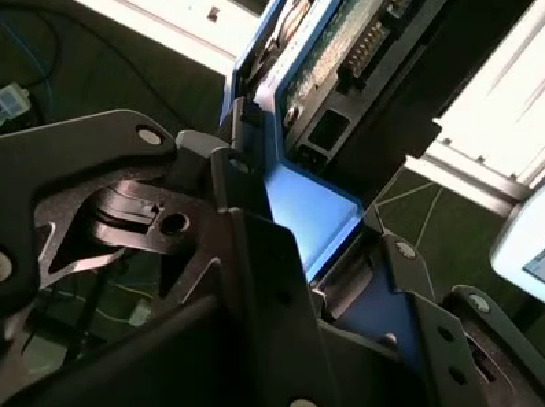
Seen from the camera, pixel (422,129) lies at a depth of 0.12 m.
The straight-line distance between pixel (316,256) and pixel (140,100) is 1.29 m.
Depth comparison of pixel (140,100) and pixel (293,58): the farther is pixel (140,100).
Taking pixel (218,159) as the reference, pixel (37,50) is farther away by 1.16 m.
The segment joining pixel (418,193) and pixel (218,159) has a length of 1.48 m.
The estimated depth of pixel (418,193) from the camera is 1.53 m.
The image puts pixel (316,256) at a depth of 0.14 m.
